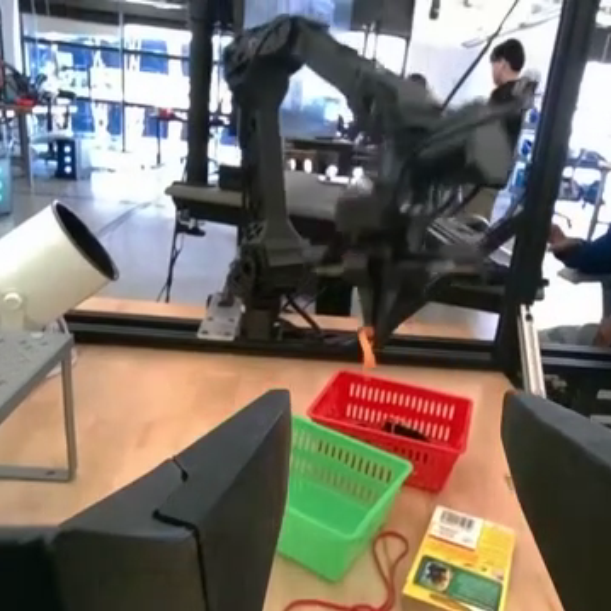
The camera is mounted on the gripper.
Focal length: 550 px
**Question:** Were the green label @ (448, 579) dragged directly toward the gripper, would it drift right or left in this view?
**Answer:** left

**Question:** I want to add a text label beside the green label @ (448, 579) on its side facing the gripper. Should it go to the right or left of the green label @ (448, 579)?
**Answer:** left

